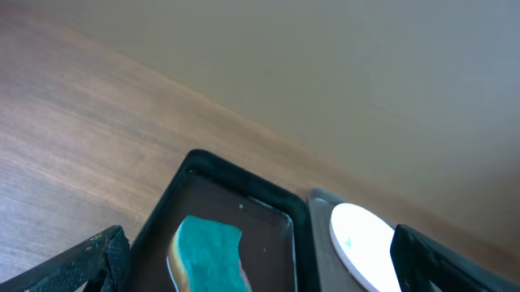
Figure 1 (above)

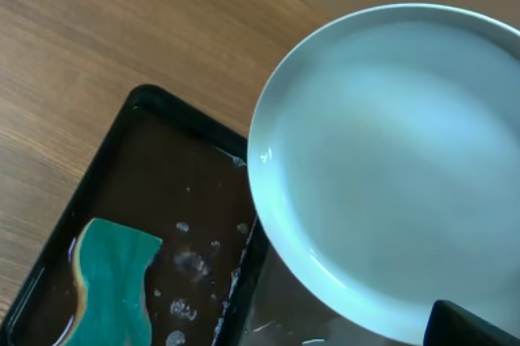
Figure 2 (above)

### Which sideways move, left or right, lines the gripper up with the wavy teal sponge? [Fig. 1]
left

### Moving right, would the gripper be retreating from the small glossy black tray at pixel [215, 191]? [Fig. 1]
yes

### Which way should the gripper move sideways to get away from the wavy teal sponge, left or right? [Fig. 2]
right

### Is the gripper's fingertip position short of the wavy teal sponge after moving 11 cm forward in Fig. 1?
no

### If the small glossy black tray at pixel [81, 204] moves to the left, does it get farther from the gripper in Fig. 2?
yes

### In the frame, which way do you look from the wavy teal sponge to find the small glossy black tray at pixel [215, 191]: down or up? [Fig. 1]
up

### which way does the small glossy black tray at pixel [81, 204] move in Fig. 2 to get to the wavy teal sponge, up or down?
down

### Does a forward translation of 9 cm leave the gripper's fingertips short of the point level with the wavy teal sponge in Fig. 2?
yes

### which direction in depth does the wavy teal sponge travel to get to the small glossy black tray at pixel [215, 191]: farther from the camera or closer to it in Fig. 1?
farther

